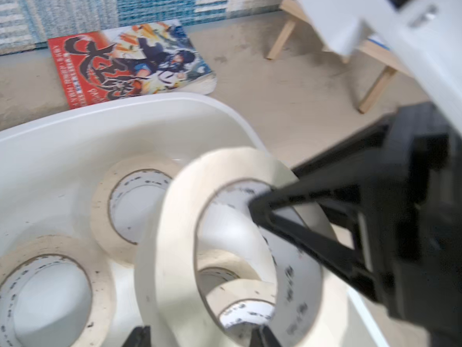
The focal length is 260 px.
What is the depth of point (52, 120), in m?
0.231
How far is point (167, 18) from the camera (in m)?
0.441
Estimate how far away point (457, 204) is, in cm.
7.7
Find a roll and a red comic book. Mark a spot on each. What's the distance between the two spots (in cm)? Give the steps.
Roll: at (151, 170), depth ≈ 28.5 cm
Red comic book: at (131, 60), depth ≈ 36.8 cm
Gap across the image ≈ 15.8 cm
Depth gap = 36.8 - 28.5 = 8.3 cm
Total distance = √(gap across the image² + depth gap²) = √(15.8² + 8.3²) = 17.8 cm
